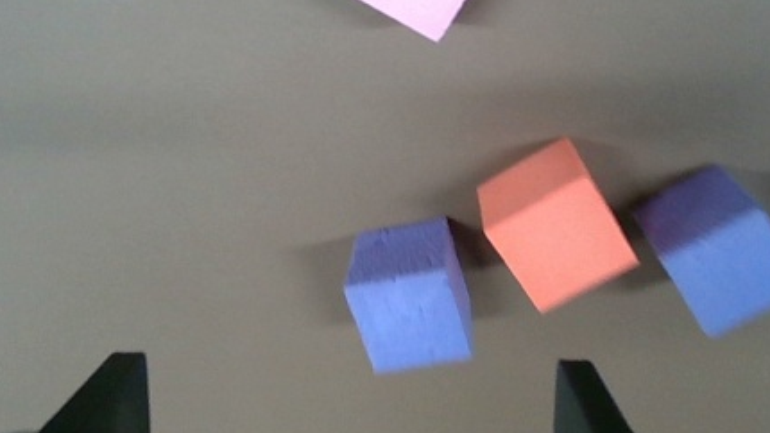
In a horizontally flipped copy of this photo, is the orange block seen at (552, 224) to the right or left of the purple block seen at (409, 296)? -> left
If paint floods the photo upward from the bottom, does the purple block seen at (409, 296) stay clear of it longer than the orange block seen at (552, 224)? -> no
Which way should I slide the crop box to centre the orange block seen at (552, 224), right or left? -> right
